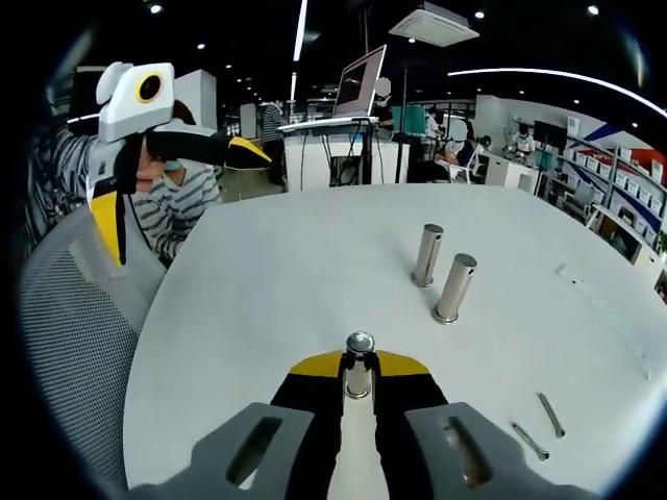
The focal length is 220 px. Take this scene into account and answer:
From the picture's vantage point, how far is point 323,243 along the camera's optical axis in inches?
11.70

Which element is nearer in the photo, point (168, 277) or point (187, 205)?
point (168, 277)

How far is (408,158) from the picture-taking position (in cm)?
198.0

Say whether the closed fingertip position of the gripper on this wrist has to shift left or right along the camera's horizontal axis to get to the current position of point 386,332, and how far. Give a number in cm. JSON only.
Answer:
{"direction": "right", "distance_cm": 2.8}

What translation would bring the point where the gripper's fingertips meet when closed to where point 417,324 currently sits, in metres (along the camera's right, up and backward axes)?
(0.058, 0.001, -0.056)

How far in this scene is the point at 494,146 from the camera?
3.939m

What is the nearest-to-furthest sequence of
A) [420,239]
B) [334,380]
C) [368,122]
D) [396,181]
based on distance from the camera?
1. [334,380]
2. [420,239]
3. [368,122]
4. [396,181]

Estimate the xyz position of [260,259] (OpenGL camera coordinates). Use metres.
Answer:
(-0.110, -0.006, -0.262)

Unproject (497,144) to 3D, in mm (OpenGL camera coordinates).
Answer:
(3582, 2650, -3870)

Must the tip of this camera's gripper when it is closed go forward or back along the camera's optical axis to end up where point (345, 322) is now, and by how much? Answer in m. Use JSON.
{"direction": "forward", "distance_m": 0.060}

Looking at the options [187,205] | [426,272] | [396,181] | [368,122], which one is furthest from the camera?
[396,181]

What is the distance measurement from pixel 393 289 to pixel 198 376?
0.201 metres

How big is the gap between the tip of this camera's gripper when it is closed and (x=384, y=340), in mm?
51

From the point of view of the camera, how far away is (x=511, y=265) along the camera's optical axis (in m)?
0.256

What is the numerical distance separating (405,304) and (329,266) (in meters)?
0.098

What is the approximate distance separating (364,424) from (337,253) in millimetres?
201

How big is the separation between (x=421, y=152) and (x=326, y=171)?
1.178 m

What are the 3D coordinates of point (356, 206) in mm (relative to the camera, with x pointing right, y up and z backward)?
(18, 92, -414)

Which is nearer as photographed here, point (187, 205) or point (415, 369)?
point (415, 369)

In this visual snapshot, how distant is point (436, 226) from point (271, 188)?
3309 millimetres

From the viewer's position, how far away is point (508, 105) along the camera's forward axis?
3312 mm

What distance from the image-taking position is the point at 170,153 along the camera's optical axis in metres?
0.143

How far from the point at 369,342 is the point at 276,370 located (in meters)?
0.086

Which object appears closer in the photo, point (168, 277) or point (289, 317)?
point (289, 317)

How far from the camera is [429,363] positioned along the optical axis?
5.83 inches

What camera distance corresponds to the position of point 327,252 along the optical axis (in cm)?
27.8

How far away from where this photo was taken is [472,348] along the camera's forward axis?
6.08 inches
